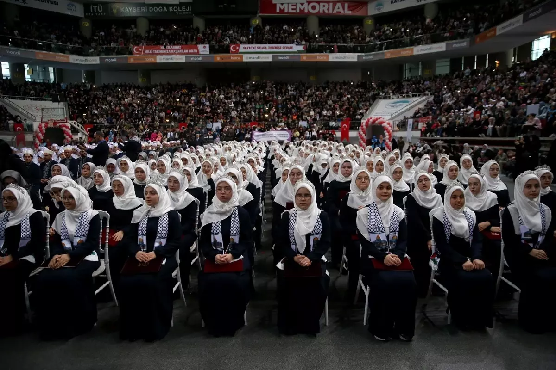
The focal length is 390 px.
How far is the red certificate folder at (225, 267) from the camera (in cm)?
362.5
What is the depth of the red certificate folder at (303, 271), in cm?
352.0
